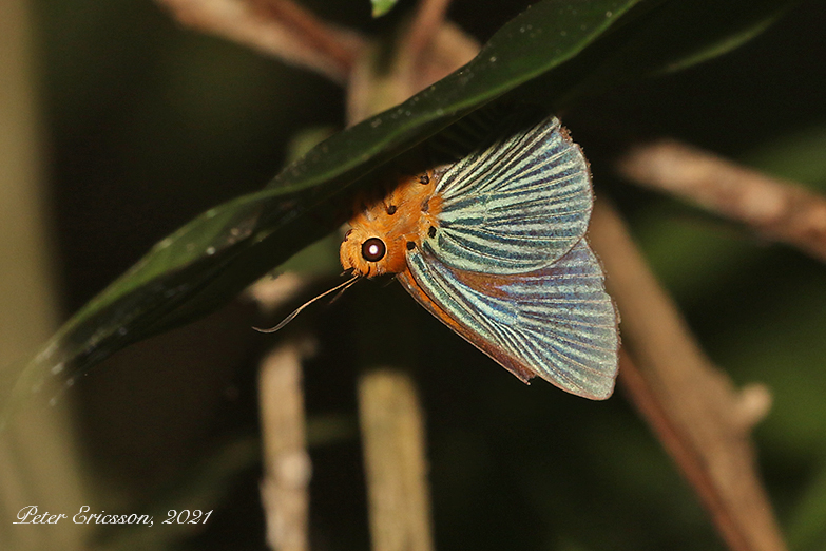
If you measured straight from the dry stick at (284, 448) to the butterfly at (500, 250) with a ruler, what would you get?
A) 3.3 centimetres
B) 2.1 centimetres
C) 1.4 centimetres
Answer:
A
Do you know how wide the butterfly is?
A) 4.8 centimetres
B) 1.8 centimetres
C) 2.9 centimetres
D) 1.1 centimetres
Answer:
C
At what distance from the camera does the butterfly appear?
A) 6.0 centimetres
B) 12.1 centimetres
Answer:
B
